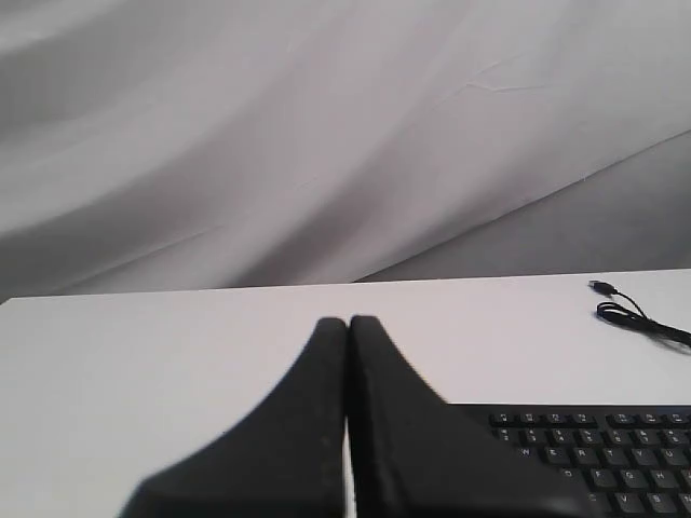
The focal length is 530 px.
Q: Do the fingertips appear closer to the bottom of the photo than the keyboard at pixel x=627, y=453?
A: No
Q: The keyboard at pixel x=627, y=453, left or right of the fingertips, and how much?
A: Right 14.9cm
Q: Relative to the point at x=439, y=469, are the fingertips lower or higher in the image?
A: Higher
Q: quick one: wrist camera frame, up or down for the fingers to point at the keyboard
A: Down
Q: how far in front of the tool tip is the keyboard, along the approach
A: 12.6cm
